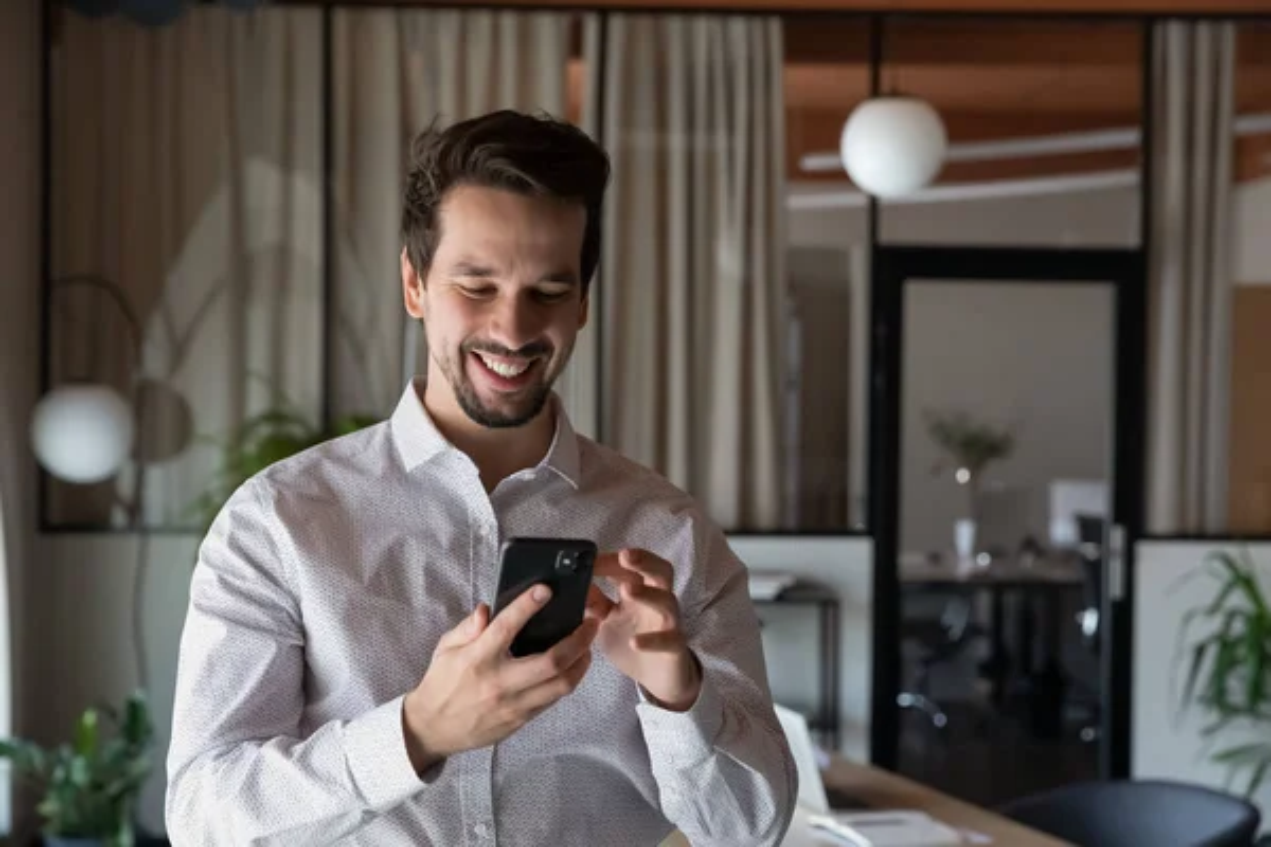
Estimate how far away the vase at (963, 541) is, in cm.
659.8
